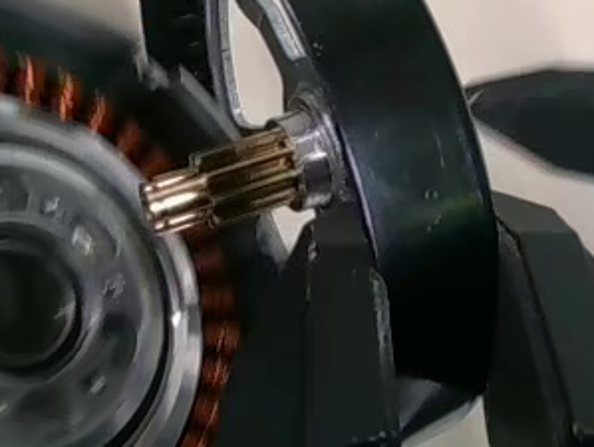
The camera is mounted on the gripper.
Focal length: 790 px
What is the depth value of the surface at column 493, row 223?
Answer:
roughly 7.9 cm
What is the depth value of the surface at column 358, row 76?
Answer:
roughly 7.9 cm
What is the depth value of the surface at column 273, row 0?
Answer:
roughly 10.9 cm
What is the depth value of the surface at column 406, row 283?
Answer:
roughly 7.7 cm
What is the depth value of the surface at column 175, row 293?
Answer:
roughly 13.2 cm
